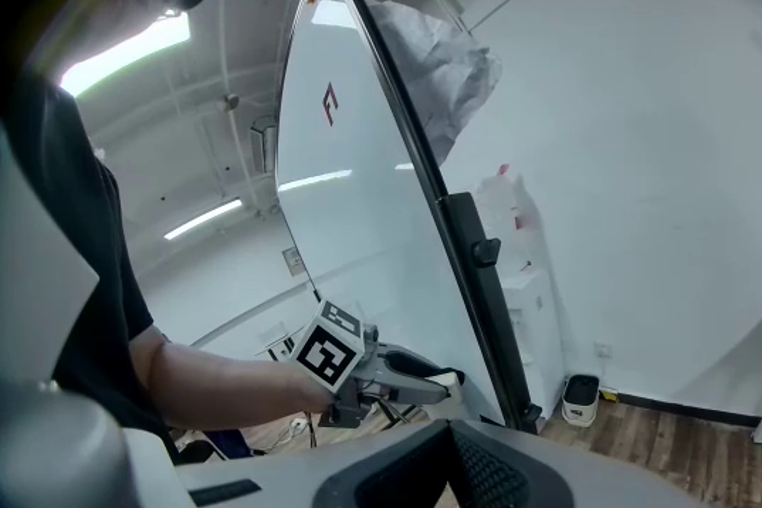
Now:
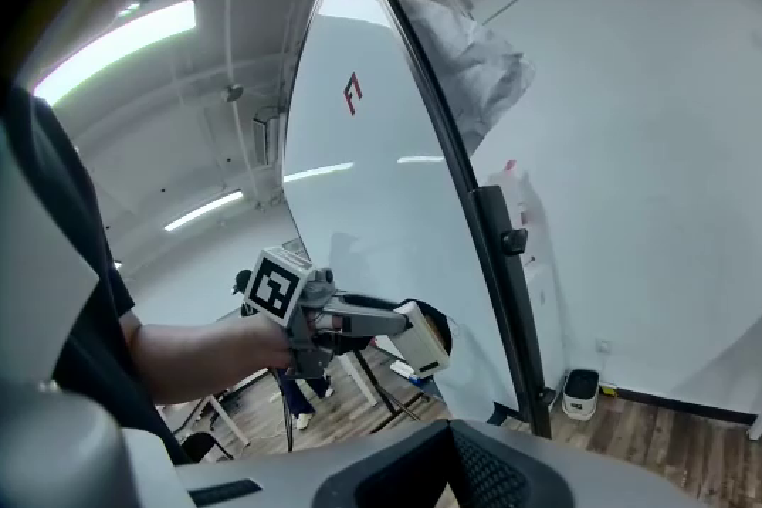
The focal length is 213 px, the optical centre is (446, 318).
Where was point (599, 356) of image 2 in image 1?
[599, 361]
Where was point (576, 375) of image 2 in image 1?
[576, 380]
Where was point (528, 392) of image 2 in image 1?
[511, 407]
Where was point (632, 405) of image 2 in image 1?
[633, 410]
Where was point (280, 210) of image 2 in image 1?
[278, 218]
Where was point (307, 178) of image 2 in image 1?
[297, 188]
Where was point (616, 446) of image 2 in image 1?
[617, 452]
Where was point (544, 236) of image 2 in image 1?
[539, 240]
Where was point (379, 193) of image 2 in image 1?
[359, 204]
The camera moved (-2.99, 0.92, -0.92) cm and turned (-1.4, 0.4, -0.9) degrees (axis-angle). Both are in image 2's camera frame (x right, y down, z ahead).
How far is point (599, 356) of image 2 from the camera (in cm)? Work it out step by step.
In image 1: (599, 361)
Lens distortion: too large to triangulate
Depth by eye ≈ 106.0 cm
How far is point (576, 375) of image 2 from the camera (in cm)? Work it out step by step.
In image 1: (576, 380)
Lens distortion: too large to triangulate
Depth by eye ≈ 115.1 cm
